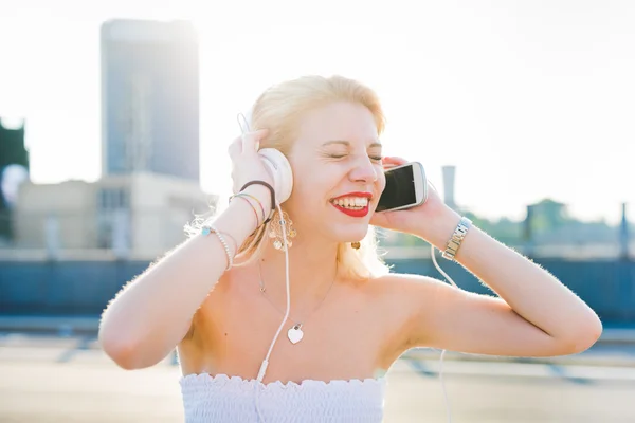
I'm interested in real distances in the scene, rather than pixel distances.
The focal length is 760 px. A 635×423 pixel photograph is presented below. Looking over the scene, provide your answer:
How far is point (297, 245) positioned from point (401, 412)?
16.2ft

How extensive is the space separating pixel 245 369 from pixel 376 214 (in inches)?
26.8

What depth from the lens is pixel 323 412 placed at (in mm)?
2113

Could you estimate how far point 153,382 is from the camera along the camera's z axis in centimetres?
850

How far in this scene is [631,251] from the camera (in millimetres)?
12305

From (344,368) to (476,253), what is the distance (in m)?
0.53

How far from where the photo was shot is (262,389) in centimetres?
210

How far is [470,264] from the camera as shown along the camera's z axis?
2318 mm

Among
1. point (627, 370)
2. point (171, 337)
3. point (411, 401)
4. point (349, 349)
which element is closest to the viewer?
point (171, 337)

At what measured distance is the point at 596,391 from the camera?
7926 mm

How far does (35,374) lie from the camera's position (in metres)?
8.91

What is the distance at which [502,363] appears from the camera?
976cm

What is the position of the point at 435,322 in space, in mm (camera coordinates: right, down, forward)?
(363, 340, 2340)

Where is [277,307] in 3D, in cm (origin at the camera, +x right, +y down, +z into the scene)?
(-12, 29, 227)

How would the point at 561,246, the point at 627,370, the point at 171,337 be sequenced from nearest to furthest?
1. the point at 171,337
2. the point at 627,370
3. the point at 561,246

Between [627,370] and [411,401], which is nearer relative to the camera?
[411,401]

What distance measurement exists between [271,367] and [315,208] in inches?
18.5

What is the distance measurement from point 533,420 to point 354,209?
5.10 meters

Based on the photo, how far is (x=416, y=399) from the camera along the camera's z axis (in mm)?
7508

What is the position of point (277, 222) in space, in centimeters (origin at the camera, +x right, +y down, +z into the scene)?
(-12, 3, 234)

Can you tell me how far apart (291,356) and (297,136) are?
643 mm

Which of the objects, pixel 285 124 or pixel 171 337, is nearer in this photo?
pixel 171 337
